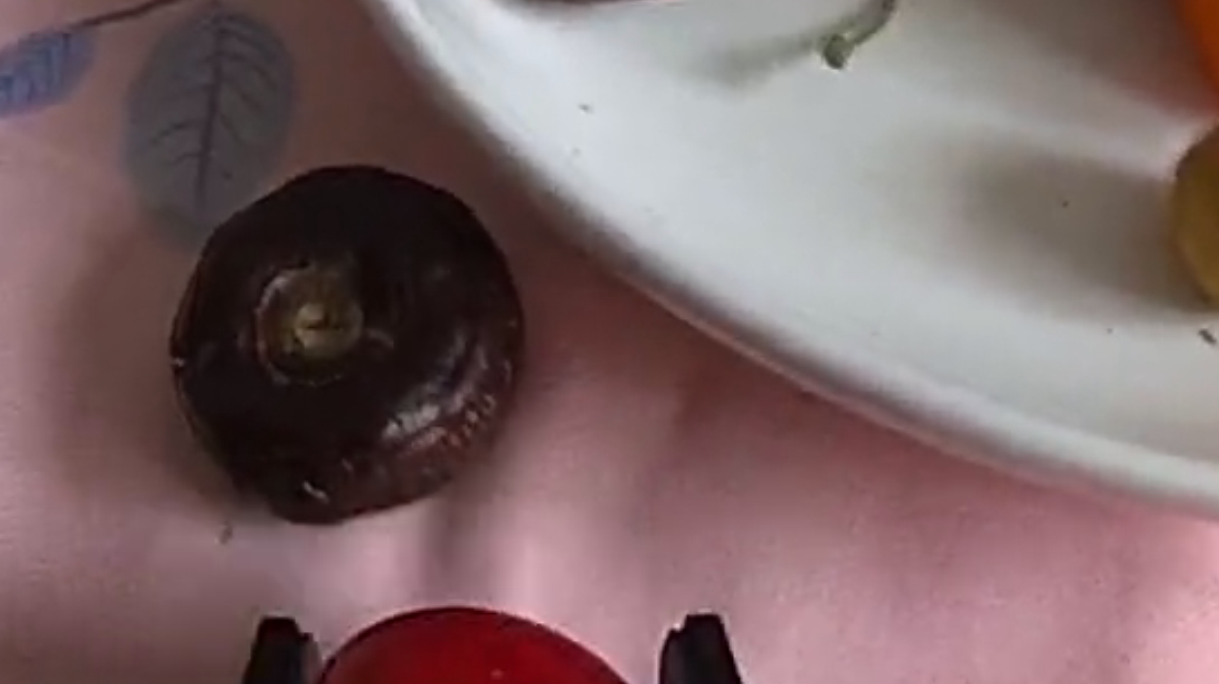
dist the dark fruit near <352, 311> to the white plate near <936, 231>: 70 mm
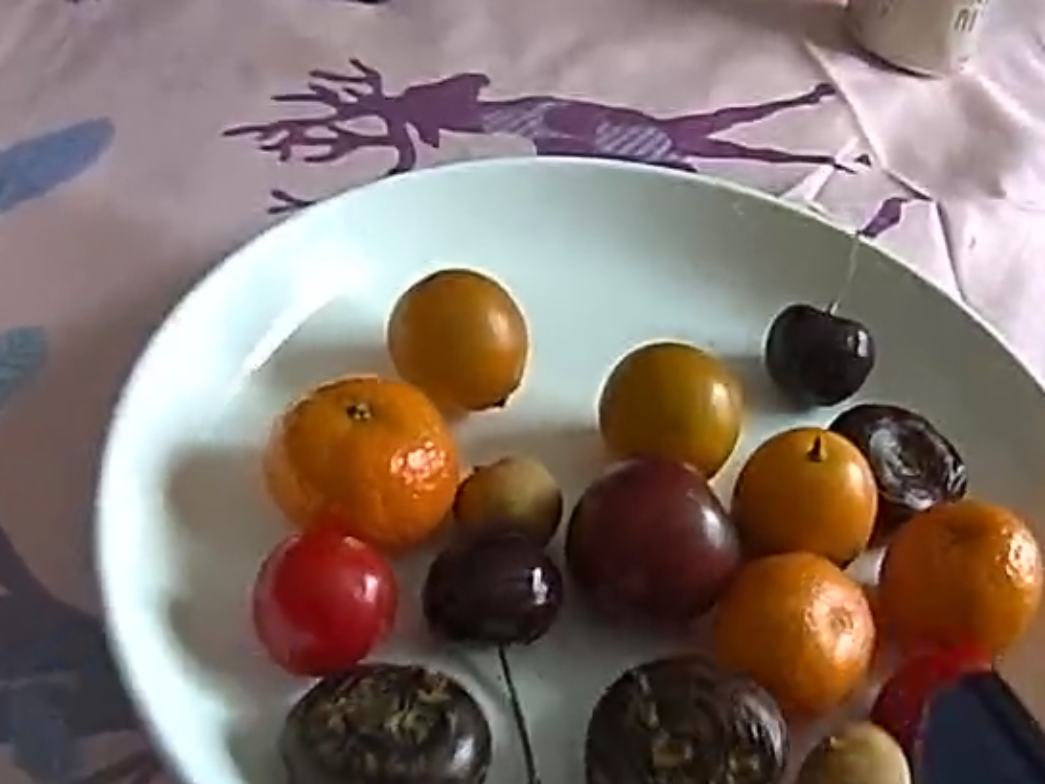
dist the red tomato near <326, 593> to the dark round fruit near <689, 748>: 81 mm
